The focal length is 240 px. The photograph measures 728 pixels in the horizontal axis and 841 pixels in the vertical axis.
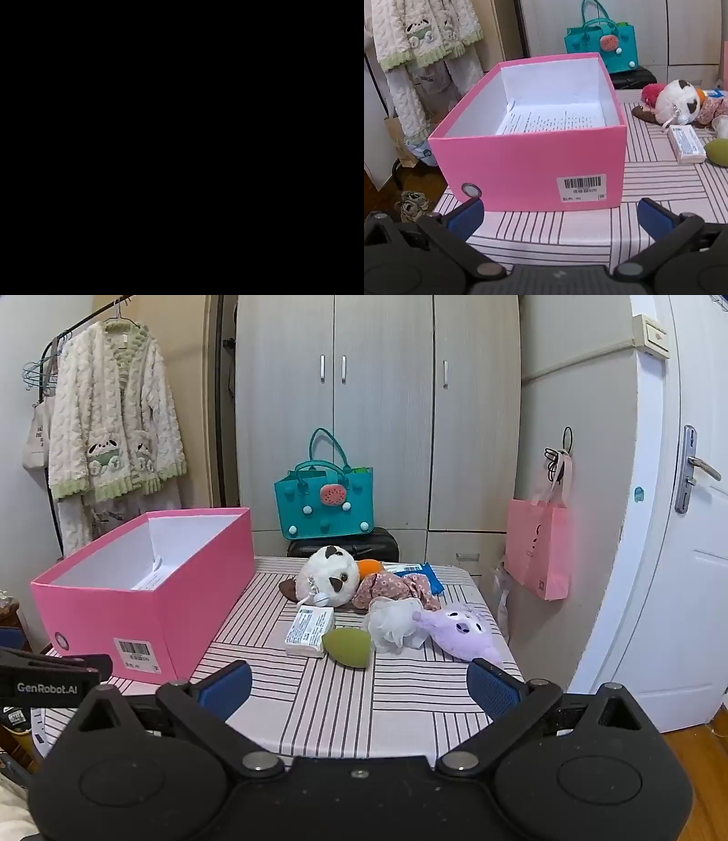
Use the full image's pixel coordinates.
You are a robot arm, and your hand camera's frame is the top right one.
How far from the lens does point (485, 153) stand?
235 mm

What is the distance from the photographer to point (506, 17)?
1215mm

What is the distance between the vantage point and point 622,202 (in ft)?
0.896

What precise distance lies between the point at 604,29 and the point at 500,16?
60.9 centimetres

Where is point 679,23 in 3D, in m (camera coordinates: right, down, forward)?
(0.670, -0.635, 0.962)

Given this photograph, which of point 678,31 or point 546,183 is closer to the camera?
point 546,183

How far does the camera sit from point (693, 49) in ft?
3.379

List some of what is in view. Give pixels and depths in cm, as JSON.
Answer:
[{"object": "white panda plush", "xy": [678, 100], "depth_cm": 34.1}, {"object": "pink box", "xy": [531, 167], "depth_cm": 23.9}, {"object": "white wrapped packet", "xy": [685, 140], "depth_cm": 31.4}, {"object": "green egg-shaped sponge", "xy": [722, 153], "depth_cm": 27.1}]

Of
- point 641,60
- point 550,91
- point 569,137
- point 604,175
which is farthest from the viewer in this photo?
point 641,60

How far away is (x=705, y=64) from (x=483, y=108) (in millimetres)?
1261

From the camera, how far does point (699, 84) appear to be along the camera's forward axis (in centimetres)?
113.4

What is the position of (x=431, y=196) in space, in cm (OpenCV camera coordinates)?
(-71.4, 30.4, 134.9)

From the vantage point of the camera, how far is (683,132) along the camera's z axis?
33.1 centimetres

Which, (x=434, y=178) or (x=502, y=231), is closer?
(x=502, y=231)

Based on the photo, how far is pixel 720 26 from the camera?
92.1 centimetres

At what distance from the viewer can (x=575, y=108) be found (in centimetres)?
48.3

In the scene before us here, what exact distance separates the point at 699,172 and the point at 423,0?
1.094m

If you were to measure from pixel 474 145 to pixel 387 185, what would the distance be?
1497 millimetres
